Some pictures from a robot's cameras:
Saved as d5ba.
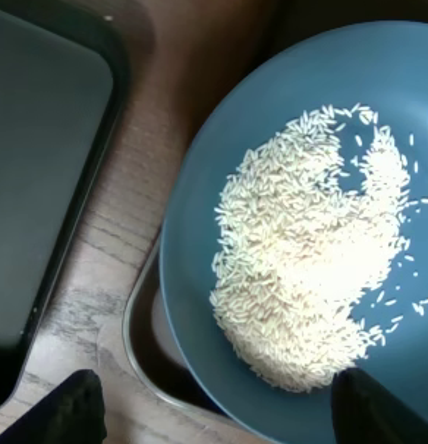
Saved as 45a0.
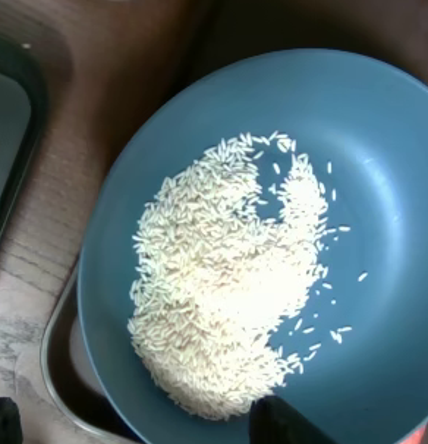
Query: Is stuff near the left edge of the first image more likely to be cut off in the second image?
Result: yes
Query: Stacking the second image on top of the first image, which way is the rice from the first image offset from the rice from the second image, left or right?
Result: right
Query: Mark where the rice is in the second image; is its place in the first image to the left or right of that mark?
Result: right
